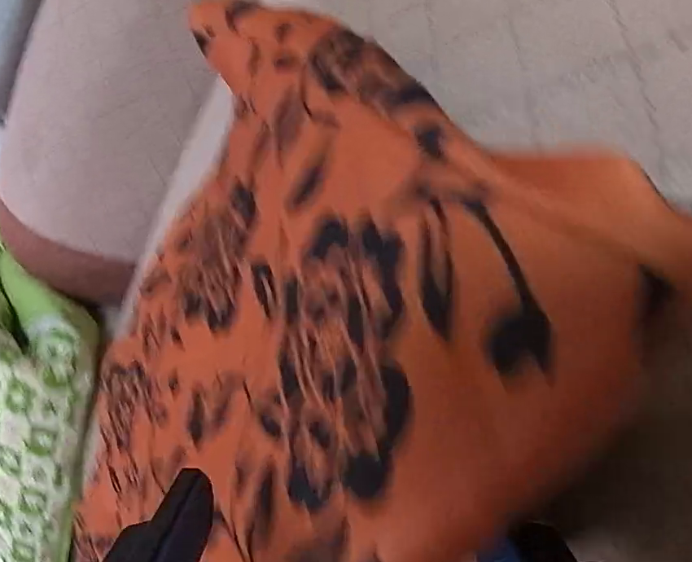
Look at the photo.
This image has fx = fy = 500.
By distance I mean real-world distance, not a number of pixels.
From the spot at (x=81, y=230) to the spot at (x=146, y=201) it is 9.2cm.
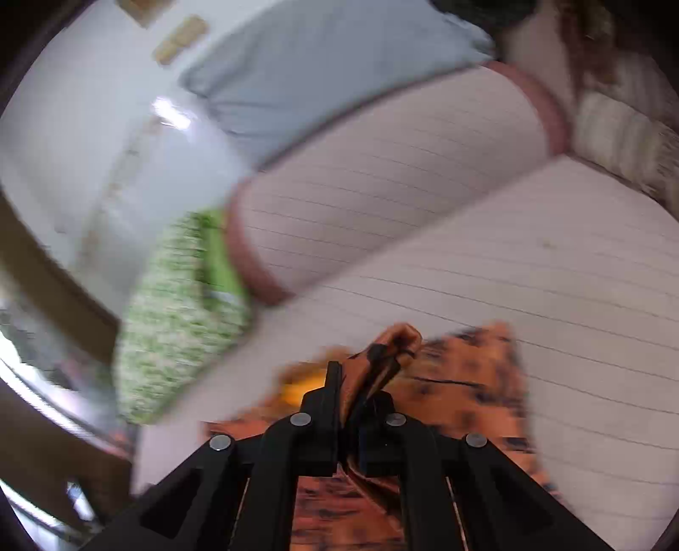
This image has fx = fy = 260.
From the spot at (x=495, y=283) to the spot at (x=166, y=318) it is 56.2cm.
